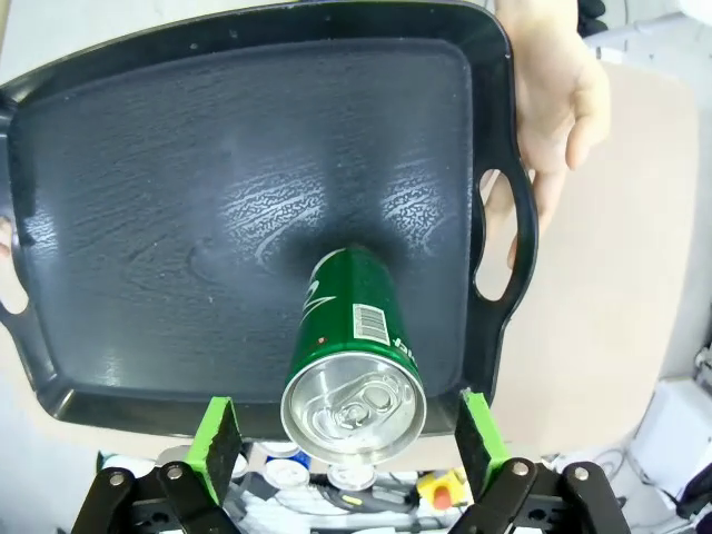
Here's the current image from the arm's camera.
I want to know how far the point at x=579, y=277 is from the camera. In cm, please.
47.6 cm
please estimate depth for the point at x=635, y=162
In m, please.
0.422 m
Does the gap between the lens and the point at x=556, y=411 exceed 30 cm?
yes
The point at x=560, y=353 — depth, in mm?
515 mm
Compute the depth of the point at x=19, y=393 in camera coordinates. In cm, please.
57.1 cm
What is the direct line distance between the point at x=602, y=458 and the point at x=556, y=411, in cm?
179.2 cm
